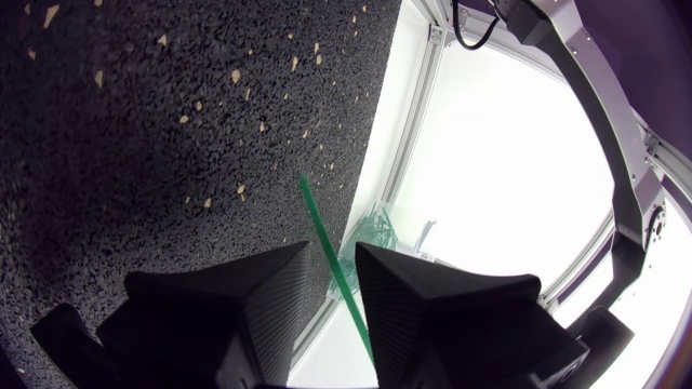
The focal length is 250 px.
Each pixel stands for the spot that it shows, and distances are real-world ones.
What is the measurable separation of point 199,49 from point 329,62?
94mm

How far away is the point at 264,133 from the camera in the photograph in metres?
0.119

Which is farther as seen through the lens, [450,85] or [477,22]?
[450,85]

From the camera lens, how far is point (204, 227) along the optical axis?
0.340ft

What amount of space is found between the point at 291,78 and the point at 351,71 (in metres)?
0.076

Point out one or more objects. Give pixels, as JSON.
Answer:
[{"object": "tie", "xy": [337, 275]}]

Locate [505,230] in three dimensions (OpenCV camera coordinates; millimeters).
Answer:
(524, 150, 619)

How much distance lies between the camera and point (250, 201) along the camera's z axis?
0.131 m

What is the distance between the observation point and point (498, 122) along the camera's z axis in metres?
0.518

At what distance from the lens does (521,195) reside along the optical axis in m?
0.554

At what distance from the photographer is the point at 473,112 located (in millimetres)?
545

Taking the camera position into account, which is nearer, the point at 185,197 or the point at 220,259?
the point at 185,197

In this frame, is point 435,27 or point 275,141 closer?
point 275,141

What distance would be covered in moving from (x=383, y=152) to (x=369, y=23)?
34.0cm

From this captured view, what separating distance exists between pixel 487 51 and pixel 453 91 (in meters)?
0.146

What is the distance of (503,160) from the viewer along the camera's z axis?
55.0cm

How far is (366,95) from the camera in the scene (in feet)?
0.746

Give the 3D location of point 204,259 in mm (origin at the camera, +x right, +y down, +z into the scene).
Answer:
(-68, 41, 111)
